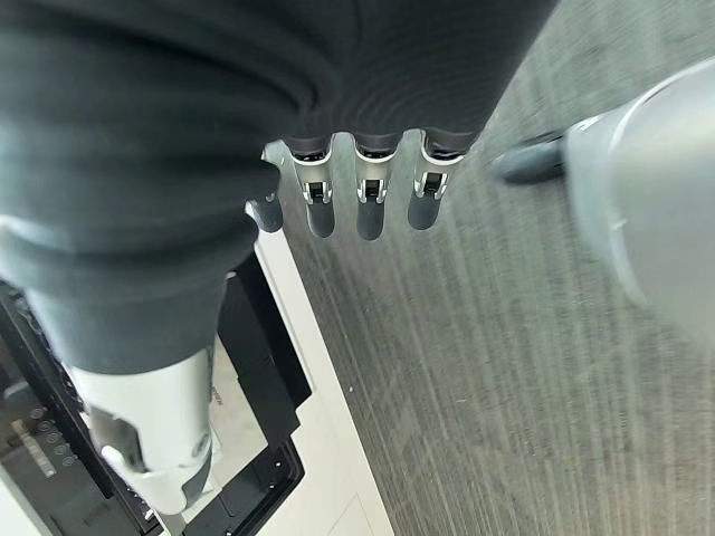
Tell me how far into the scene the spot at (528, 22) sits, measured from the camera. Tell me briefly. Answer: The depth of the spot at (528, 22) is 0.062m.
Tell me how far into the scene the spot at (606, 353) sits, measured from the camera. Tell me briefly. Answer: The depth of the spot at (606, 353) is 0.627m.
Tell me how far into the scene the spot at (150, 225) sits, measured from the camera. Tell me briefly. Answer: The depth of the spot at (150, 225) is 0.050m.
